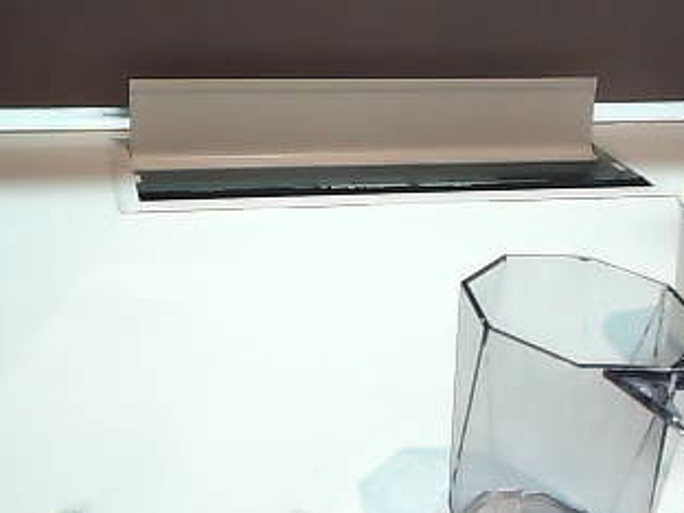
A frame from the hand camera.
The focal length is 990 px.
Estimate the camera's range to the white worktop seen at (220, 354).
about 0.487 m
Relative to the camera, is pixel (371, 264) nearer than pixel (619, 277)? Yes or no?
no
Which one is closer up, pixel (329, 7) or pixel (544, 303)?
pixel (544, 303)
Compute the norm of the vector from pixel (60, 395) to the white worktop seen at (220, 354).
about 0.080 m
